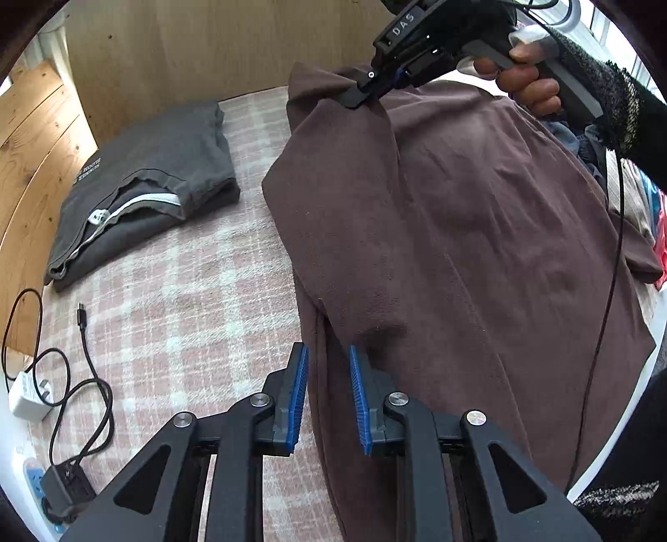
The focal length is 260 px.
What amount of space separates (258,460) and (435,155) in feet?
0.880

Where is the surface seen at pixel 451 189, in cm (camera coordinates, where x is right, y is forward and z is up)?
(10.7, 19.8, 8.1)

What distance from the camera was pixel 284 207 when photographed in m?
0.171

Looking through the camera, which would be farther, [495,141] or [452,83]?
[452,83]

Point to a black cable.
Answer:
[96, 376]

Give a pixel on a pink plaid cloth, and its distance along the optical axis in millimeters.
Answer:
[188,313], 155 millimeters

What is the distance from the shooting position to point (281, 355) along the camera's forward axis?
0.470ft

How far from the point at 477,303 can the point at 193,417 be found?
0.580 ft

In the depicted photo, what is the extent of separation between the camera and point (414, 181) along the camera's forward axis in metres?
0.204

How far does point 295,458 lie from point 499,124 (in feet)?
1.478

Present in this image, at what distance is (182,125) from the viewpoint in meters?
0.216

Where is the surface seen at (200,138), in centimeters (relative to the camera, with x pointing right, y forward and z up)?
(-12.6, 20.0, 14.0)

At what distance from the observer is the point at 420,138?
232mm

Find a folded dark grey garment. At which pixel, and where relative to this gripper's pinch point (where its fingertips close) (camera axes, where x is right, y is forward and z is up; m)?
[142,188], offset (-0.168, 0.045, 0.119)

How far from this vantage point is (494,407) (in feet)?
0.406

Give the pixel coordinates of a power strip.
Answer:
[34,480]

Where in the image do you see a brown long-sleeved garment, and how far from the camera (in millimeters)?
[459,230], 185 millimeters

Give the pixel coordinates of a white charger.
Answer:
(28, 395)

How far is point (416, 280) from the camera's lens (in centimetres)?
14.9

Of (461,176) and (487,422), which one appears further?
(461,176)

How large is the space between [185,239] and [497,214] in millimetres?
265

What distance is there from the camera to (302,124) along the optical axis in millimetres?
182

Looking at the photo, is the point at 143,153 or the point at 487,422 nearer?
the point at 487,422
